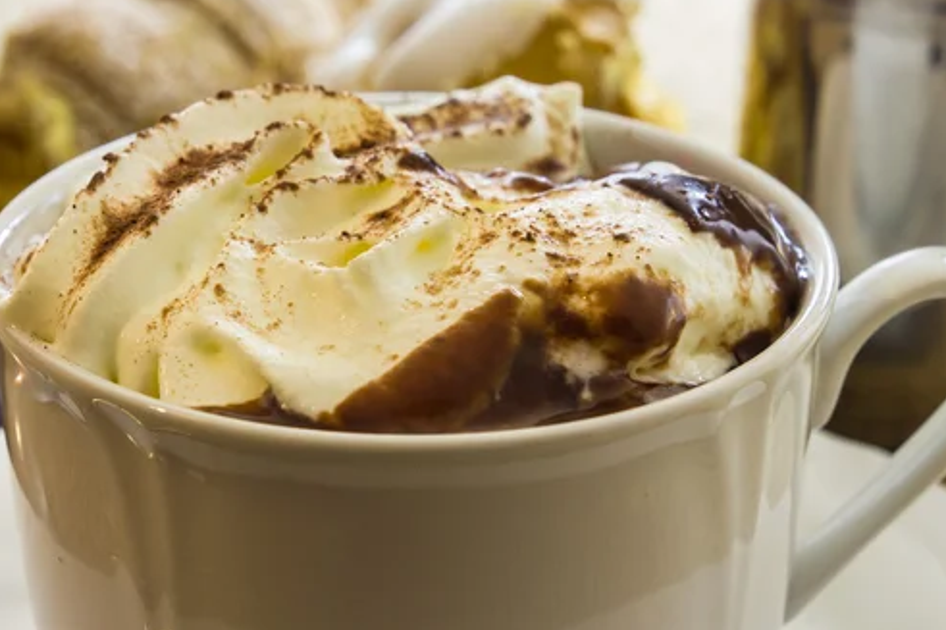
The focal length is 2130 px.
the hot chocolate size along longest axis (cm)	7.3
